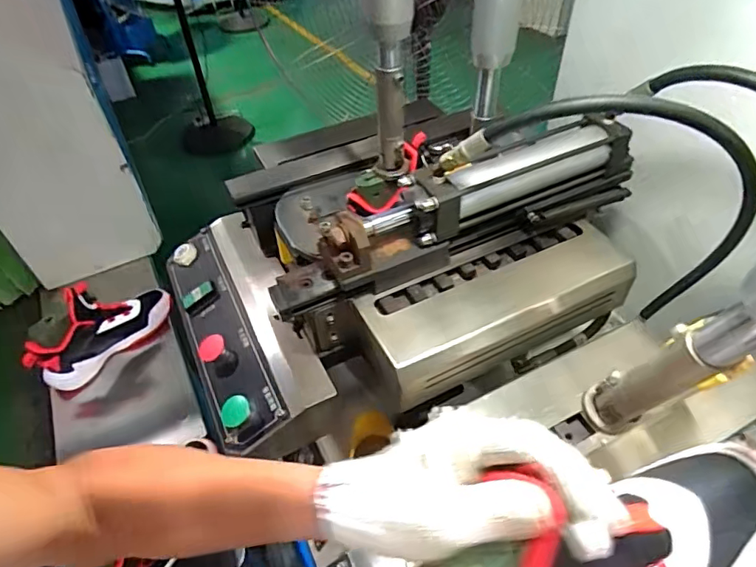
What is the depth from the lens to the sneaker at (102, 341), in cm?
94.9
